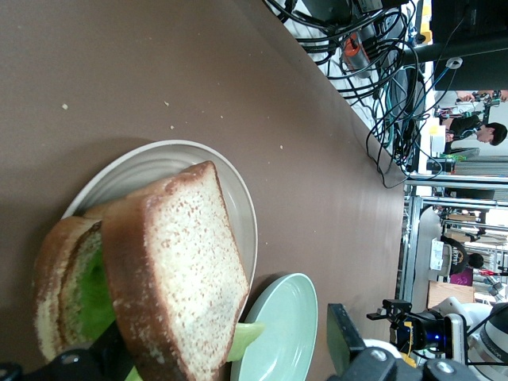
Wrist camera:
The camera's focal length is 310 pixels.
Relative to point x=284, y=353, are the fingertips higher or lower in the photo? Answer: higher
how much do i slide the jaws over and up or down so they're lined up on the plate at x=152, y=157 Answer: 64 mm to the left; 83 mm up
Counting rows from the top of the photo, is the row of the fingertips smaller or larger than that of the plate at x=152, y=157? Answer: larger
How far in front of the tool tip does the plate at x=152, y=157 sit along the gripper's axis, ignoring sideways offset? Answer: 61 mm
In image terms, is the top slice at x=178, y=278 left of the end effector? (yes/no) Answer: yes
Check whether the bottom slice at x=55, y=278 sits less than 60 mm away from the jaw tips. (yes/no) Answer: no
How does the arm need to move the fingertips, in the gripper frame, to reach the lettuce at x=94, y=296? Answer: 74 mm to the left; 9 mm up; 5 mm back
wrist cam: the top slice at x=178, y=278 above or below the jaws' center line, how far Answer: 26 mm up
